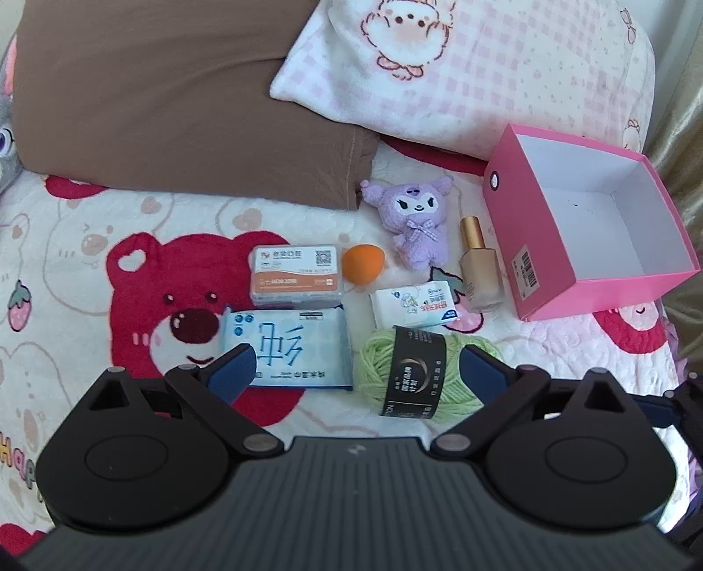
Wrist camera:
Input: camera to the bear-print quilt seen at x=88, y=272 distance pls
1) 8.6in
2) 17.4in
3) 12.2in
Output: 3)
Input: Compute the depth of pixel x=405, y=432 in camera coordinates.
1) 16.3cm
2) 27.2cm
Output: 2)
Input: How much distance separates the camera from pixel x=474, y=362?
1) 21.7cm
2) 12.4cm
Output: 2)
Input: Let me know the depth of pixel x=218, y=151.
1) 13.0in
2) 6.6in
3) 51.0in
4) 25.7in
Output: 1)
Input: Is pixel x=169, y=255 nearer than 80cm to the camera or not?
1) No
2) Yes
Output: 2)
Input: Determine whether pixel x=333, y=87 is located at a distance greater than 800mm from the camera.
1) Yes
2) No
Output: 2)
